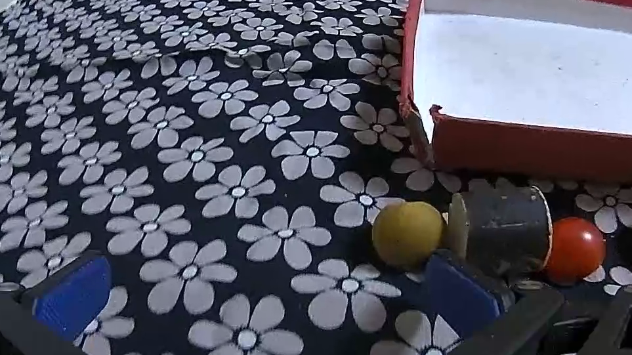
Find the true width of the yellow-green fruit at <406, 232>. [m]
0.027 m.
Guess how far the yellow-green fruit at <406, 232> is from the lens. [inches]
6.9 in.
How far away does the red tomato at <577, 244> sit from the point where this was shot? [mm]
160 mm.
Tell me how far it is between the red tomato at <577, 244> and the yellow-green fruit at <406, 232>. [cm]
7.1 cm.
